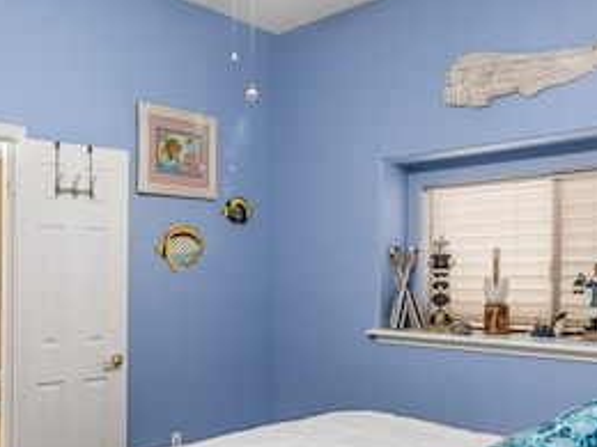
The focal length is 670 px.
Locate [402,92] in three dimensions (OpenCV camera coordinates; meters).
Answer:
(0.56, -0.73, 3.97)

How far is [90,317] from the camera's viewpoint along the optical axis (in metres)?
3.39

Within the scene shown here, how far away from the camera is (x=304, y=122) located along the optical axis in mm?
4402

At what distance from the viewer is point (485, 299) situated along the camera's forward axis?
389 centimetres

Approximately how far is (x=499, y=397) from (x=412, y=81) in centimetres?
177

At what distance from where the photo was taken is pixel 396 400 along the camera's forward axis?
385 cm

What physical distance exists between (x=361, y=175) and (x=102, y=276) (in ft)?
5.40

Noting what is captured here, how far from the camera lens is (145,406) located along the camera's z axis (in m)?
3.67

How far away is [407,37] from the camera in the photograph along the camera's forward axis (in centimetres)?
397

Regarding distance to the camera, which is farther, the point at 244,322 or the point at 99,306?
the point at 244,322

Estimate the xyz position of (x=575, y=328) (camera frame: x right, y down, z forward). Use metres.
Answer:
(1.39, 0.56, 3.66)

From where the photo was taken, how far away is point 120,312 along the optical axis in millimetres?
3532

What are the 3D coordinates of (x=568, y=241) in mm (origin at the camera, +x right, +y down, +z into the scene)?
(1377, 112, 3744)

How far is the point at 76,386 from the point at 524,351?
2.25 m

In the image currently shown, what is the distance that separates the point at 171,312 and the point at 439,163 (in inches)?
70.4

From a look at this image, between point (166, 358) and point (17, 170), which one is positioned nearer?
point (17, 170)

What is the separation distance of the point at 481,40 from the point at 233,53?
1.48 metres

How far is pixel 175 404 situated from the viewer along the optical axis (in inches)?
151

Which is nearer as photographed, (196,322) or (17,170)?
(17,170)

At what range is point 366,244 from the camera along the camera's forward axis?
4.07 m

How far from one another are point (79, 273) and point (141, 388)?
0.78 meters
